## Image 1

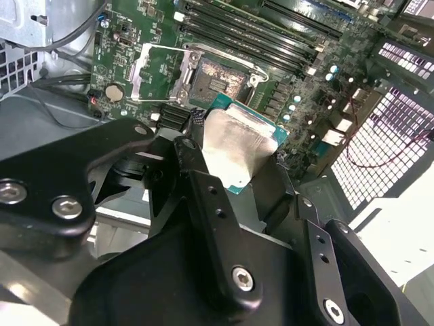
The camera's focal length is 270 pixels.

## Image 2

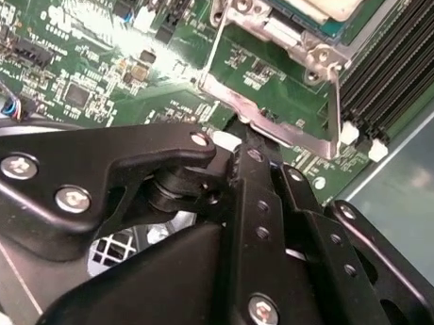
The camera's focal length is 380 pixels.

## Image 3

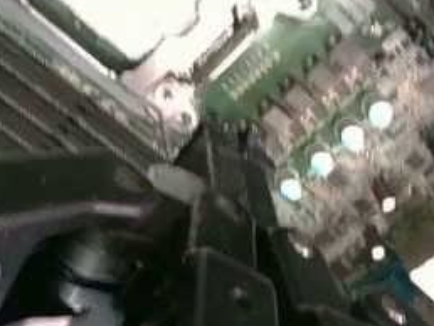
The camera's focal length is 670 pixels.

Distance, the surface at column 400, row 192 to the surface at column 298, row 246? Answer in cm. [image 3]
approx 13.6 cm
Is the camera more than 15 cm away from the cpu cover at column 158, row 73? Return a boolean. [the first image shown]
true
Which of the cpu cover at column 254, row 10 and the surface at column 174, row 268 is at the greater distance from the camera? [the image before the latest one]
The cpu cover at column 254, row 10 is the more distant one.
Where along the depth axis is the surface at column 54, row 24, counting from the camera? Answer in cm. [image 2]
Roughly 17.9 cm from the viewpoint.
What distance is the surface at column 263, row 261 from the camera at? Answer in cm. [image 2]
Looks like 7.4 cm.
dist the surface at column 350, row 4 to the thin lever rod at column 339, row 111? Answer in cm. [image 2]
It comes to 5.2 cm.
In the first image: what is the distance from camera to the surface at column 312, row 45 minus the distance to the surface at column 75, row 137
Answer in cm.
The surface at column 312, row 45 is farther by 18.2 cm.
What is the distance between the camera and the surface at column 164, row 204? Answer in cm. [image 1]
10.3 cm.
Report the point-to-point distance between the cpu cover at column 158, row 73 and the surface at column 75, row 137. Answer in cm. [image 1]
roughly 24.7 cm
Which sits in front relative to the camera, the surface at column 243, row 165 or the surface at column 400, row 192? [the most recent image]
Closer: the surface at column 243, row 165
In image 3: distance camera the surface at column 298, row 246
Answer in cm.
About 12.4 cm.
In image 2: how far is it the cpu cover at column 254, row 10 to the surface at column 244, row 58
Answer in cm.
Roughly 2.5 cm.
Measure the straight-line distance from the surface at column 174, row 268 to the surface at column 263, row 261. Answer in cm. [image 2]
Straight line: 1.8 cm.
